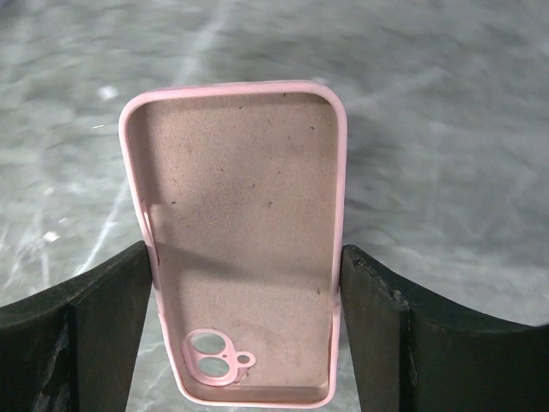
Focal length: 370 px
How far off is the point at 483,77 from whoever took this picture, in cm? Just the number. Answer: 14.4
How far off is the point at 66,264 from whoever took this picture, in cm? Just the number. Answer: 21.5
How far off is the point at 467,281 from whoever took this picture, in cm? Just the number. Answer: 17.8
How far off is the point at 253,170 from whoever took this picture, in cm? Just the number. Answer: 12.9
